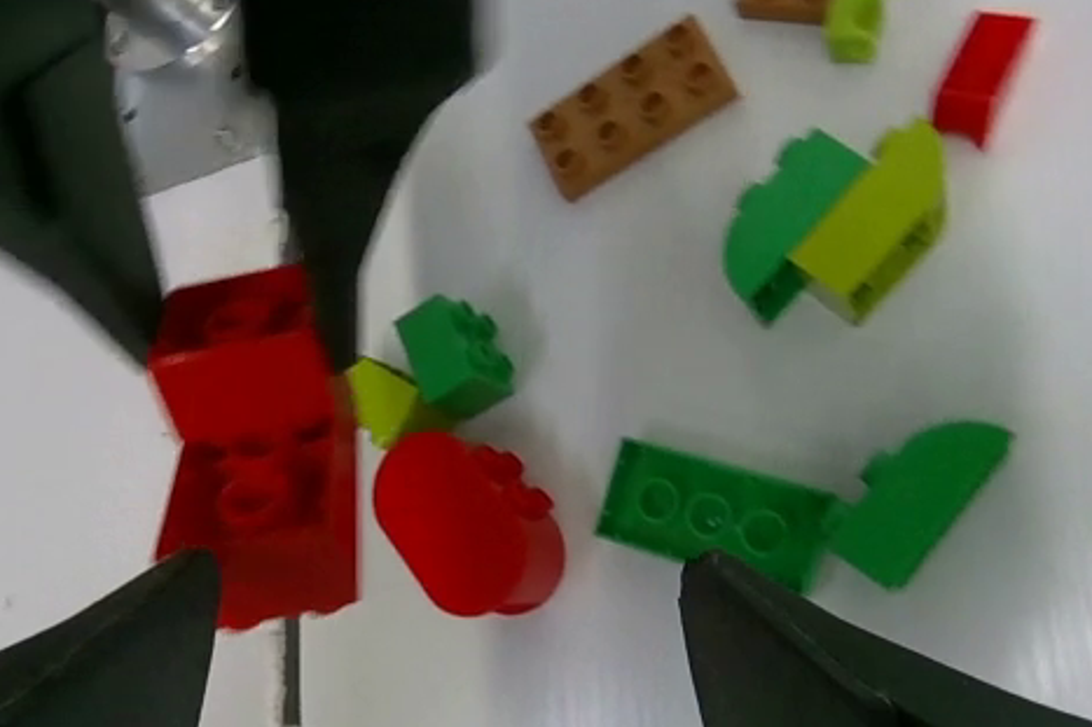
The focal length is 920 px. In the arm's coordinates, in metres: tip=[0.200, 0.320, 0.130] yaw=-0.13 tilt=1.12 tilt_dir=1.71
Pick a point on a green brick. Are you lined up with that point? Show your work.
Green brick: pixel (464, 375)
Going straight down, the gripper lands at: (684, 596)
Error right in the image ≈ -0.057 m
Error up in the image ≈ 0.069 m
Image right, in the arm's axes = (cos(yaw), sin(yaw)) = (cos(-0.13), sin(-0.13)) = (0.992, -0.130)
Image up, in the arm's axes = (-sin(yaw), cos(yaw)) = (0.130, 0.992)
Move = error right · image right + error up · image up = -0.057 · (0.992, -0.130) + 0.069 · (0.130, 0.992) = (-0.048, 0.076) m
Target = tip + move = (0.200, 0.320) + (-0.048, 0.076) = (0.152, 0.396) m
Length of the move = √((-0.048)² + 0.076²) = 0.090 m
Lined up (within 0.02 m)? 0.090 ≥ 0.02, so no
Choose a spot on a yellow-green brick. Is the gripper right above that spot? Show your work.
Yellow-green brick: pixel (885, 223)
Going straight down, the gripper lands at: (684, 596)
Error right in the image ≈ 0.066 m
Error up in the image ≈ 0.092 m
Image right, in the arm's axes = (cos(yaw), sin(yaw)) = (cos(-0.13), sin(-0.13)) = (0.992, -0.130)
Image up, in the arm's axes = (-sin(yaw), cos(yaw)) = (0.130, 0.992)
Move = error right · image right + error up · image up = 0.066 · (0.992, -0.130) + 0.092 · (0.130, 0.992) = (0.077, 0.083) m
Target = tip + move = (0.200, 0.320) + (0.077, 0.083) = (0.277, 0.403) m
Length of the move = √(0.077² + 0.083²) = 0.113 m
Lined up (within 0.02 m)? 0.113 ≥ 0.02, so no
